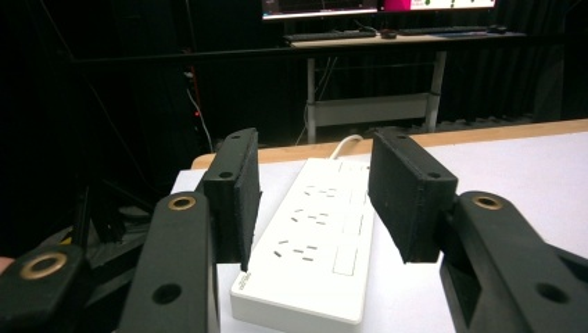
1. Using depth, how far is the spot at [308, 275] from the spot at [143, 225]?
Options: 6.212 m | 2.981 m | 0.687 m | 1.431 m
1.431 m
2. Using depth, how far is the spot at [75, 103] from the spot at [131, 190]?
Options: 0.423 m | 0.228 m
0.423 m
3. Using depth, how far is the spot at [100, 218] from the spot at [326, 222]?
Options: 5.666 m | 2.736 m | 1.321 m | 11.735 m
1.321 m
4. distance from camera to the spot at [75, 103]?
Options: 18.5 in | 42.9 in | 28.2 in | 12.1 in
42.9 in
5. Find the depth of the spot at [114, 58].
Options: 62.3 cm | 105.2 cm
105.2 cm
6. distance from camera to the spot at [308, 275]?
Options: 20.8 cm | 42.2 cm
20.8 cm
